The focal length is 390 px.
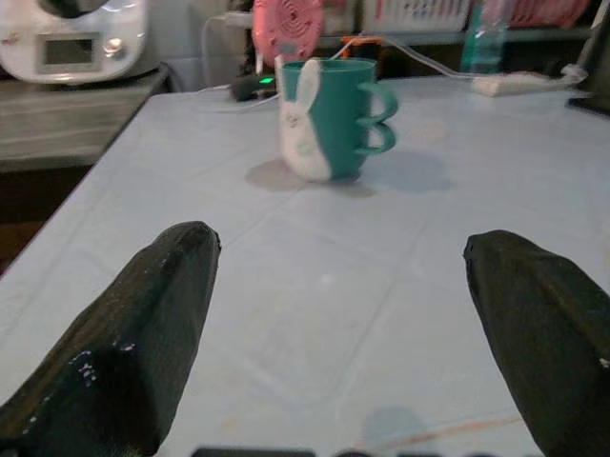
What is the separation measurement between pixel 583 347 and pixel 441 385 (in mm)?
121

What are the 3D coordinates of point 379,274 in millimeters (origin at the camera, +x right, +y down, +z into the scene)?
(46, 31, 236)

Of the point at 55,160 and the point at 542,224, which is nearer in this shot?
the point at 542,224

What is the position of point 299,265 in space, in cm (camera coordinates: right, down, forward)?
(-0.3, 2.6, 24.6)

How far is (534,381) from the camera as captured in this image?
0.238 ft

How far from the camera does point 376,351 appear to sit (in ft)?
0.61

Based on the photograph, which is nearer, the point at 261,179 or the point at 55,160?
the point at 261,179

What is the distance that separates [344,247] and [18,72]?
827 mm

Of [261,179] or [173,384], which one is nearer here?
[173,384]

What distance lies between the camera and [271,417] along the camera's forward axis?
0.516ft

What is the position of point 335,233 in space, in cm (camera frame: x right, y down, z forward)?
(2.2, 0.7, 27.7)

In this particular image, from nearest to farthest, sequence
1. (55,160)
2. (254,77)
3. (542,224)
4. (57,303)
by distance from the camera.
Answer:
(57,303) < (542,224) < (55,160) < (254,77)

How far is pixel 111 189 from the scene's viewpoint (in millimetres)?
352

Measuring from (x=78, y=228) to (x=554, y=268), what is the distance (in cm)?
31.0

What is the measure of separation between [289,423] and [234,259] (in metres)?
0.12

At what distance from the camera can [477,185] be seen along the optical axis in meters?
0.34

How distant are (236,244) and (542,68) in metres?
0.72

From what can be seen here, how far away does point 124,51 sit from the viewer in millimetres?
768

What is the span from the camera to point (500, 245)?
0.288 feet

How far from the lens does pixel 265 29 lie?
659mm

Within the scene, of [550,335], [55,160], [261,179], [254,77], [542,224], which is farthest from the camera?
[254,77]

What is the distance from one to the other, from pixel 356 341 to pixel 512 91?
65.2 centimetres

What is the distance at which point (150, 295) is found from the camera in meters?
0.07
